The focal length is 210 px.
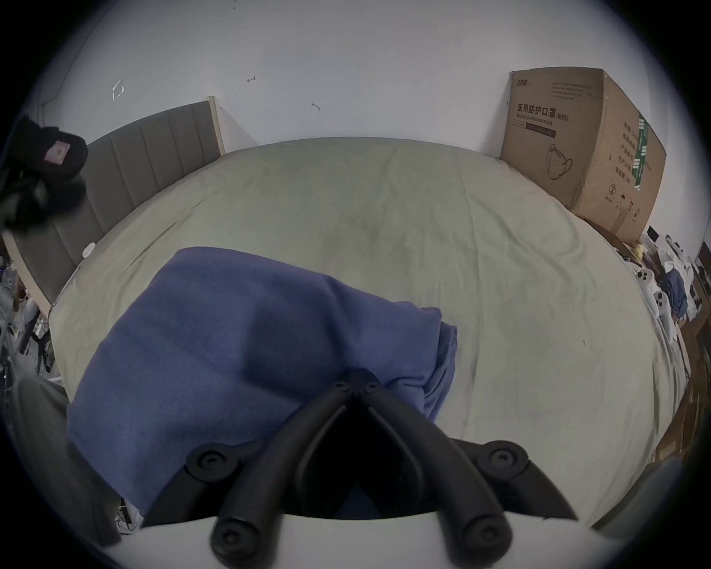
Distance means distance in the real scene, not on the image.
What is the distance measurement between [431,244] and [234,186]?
42.3 centimetres

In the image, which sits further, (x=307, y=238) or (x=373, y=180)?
(x=373, y=180)

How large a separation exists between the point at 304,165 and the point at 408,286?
425 millimetres

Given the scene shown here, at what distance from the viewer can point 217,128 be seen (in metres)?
0.808

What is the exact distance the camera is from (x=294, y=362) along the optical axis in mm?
111

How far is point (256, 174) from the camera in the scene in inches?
16.77

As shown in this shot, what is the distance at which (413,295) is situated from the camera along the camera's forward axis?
16.6 cm

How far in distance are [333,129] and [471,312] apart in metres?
1.058

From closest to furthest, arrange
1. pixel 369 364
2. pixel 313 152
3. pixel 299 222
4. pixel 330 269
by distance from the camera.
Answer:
pixel 369 364 < pixel 330 269 < pixel 299 222 < pixel 313 152

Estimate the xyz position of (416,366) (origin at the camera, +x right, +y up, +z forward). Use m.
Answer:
(0.035, -0.047, 0.111)

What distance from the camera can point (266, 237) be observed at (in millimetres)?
229

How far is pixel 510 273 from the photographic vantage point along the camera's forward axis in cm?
18.2

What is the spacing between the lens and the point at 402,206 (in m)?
0.273

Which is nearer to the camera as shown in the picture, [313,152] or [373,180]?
[373,180]

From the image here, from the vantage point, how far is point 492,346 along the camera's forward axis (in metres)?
0.132

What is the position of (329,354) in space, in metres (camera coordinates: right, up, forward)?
(-0.014, -0.039, 0.112)

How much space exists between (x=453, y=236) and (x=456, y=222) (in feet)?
0.124

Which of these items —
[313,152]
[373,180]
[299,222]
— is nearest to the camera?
[299,222]

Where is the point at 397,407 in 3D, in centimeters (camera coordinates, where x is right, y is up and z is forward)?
(1.7, -4.8, 7.2)

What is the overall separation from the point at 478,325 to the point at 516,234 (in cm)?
19.0

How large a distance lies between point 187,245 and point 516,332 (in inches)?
15.26

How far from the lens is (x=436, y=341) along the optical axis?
119 mm
